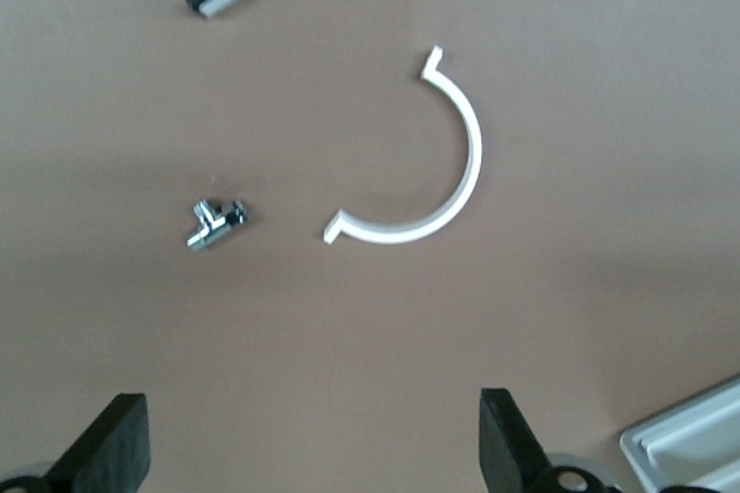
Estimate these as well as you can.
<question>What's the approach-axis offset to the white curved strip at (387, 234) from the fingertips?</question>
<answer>roughly 350 mm</answer>
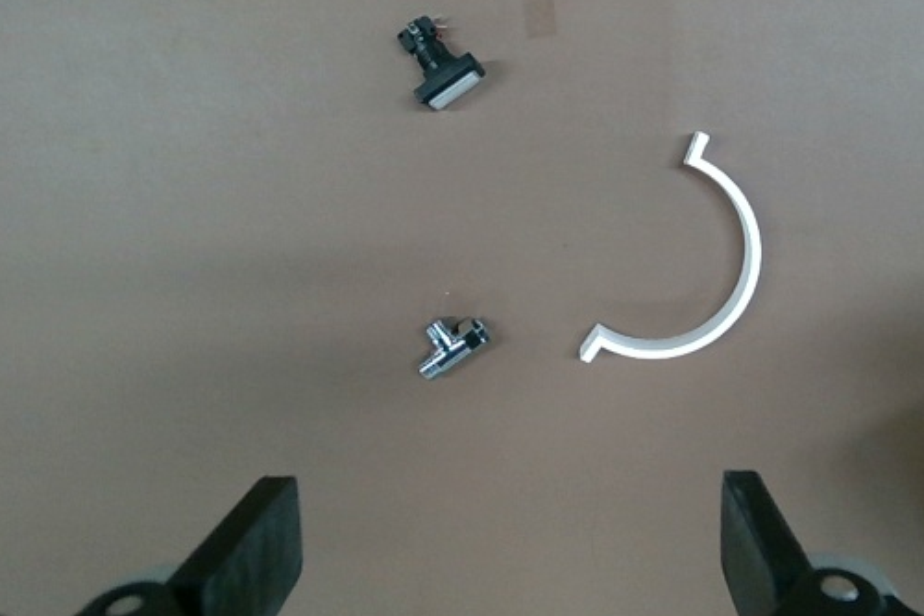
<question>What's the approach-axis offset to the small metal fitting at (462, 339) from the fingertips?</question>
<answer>roughly 383 mm</answer>
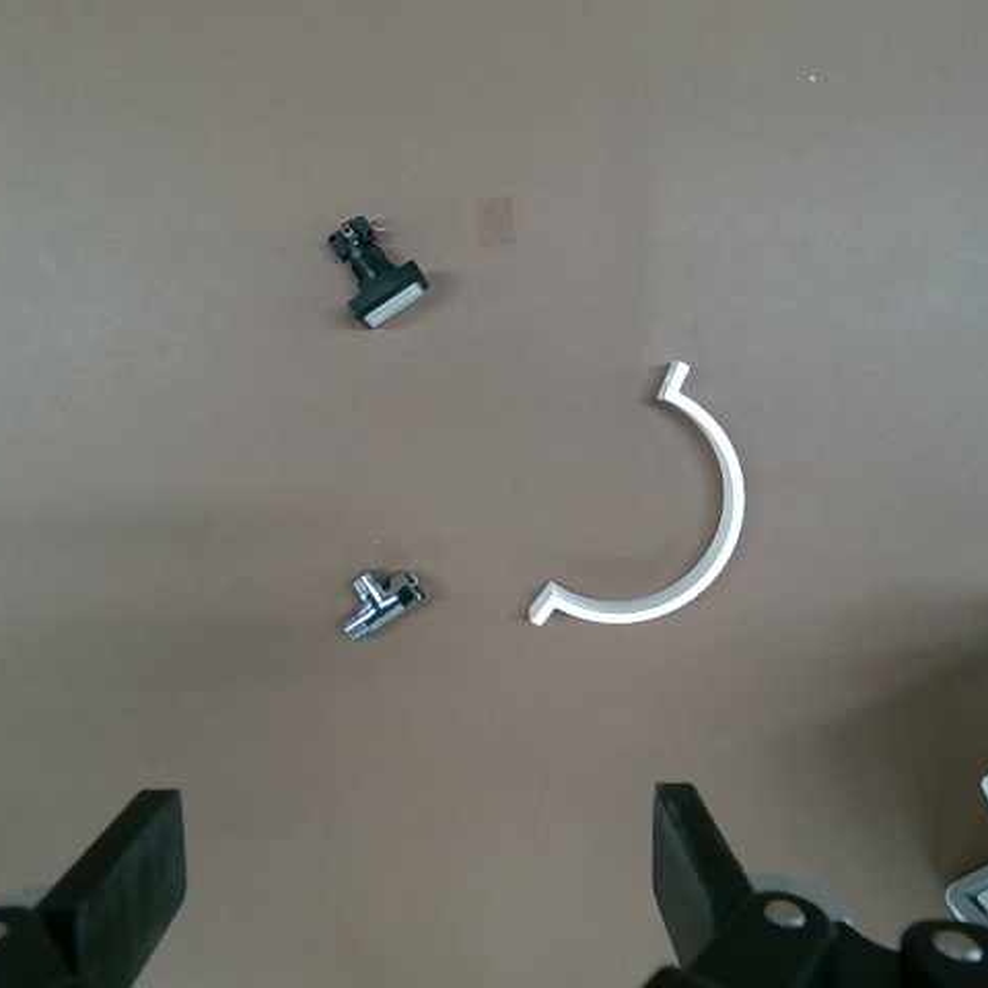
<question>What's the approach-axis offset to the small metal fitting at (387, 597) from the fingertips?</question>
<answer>roughly 366 mm</answer>
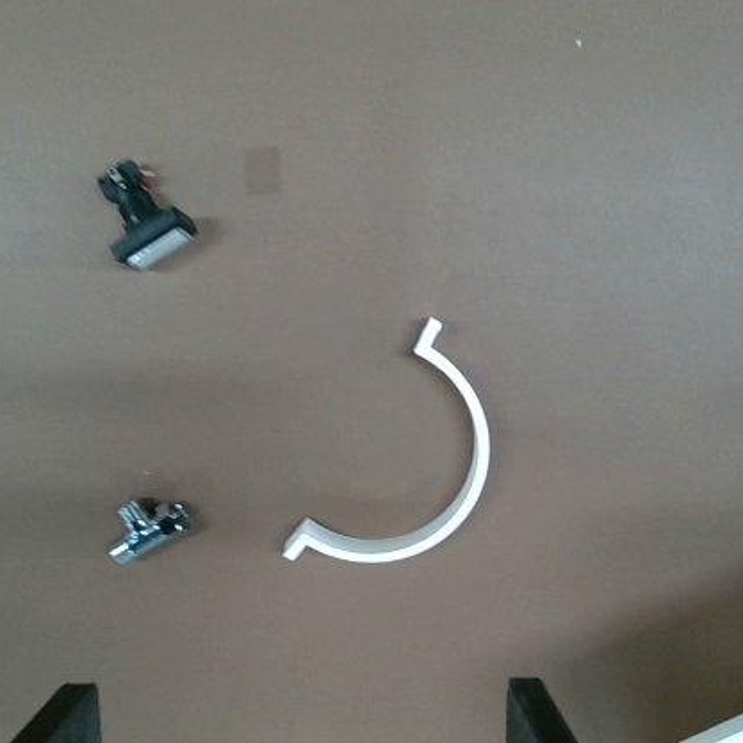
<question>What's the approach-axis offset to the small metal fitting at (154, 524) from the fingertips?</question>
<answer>roughly 321 mm</answer>
